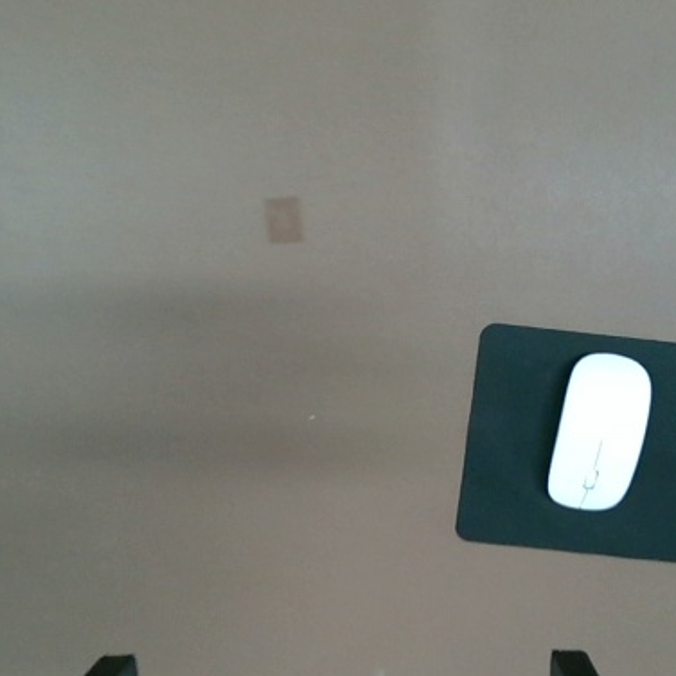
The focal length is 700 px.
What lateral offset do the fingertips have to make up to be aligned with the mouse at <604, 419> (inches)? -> right: 6.1
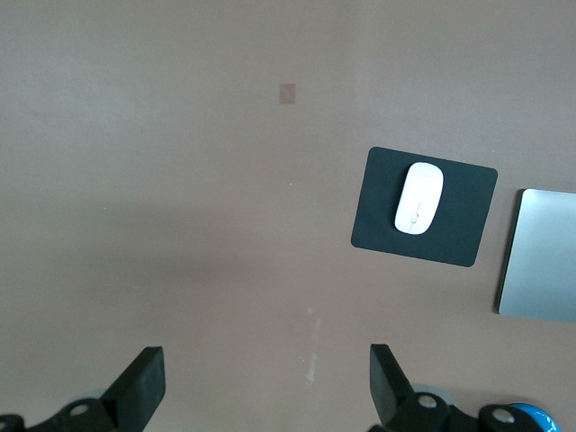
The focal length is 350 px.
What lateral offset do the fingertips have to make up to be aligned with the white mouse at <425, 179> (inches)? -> right: 8.5
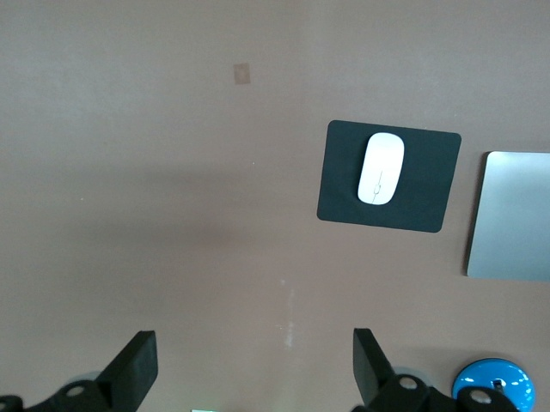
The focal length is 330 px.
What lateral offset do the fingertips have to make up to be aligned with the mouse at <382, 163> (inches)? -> right: 6.7
